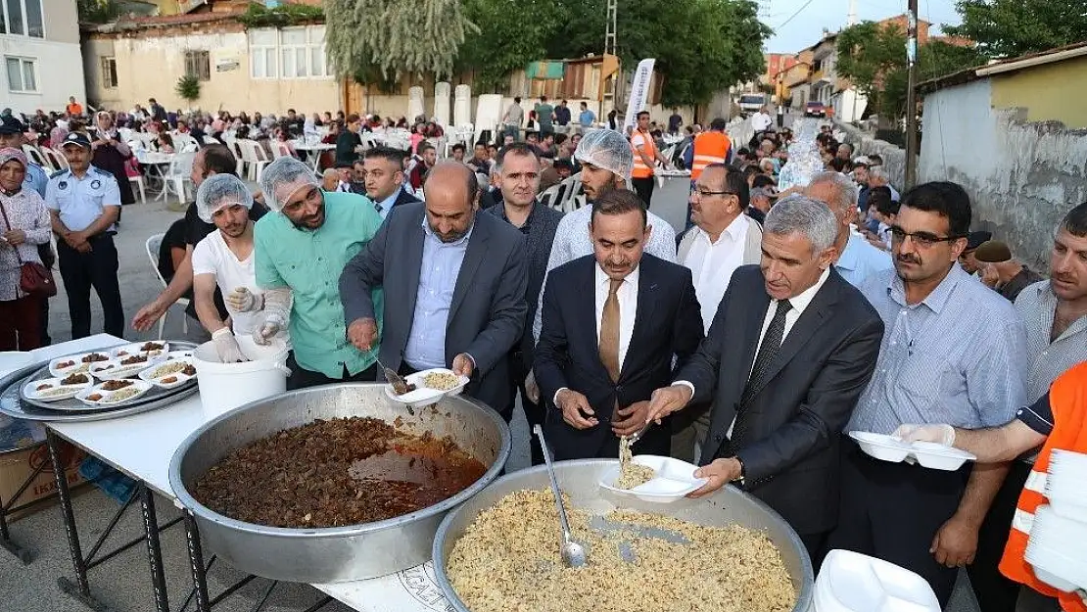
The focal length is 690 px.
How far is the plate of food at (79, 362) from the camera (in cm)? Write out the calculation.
Edge pixels: (48, 370), (110, 356)
Physical size across the line of sight ≈ 27.4 cm
Size in pixels = √((110 − 48)² + (370 − 356)²) = 64 px
Depth = focal length × physical size ÷ size in pixels = 690 × 27.4 ÷ 64 = 295.4 cm
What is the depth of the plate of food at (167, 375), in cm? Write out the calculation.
Edge pixels: (138, 376), (193, 361)
Physical size across the line of sight ≈ 23.2 cm
Size in pixels = √((193 − 138)² + (376 − 361)²) = 57 px
Depth = focal length × physical size ÷ size in pixels = 690 × 23.2 ÷ 57 = 280.8 cm
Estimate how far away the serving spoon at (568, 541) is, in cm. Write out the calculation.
Edge pixels: (532, 428), (579, 567)
Physical size across the line of sight ≈ 35.9 cm
Size in pixels = √((579 − 532)² + (567 − 428)²) = 147 px
Depth = focal length × physical size ÷ size in pixels = 690 × 35.9 ÷ 147 = 168.5 cm
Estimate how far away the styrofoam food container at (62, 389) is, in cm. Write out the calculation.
Edge pixels: (22, 394), (92, 383)
Physical size across the line of sight ≈ 27.2 cm
Size in pixels = √((92 − 22)² + (394 − 383)²) = 71 px
Depth = focal length × physical size ÷ size in pixels = 690 × 27.2 ÷ 71 = 264.3 cm
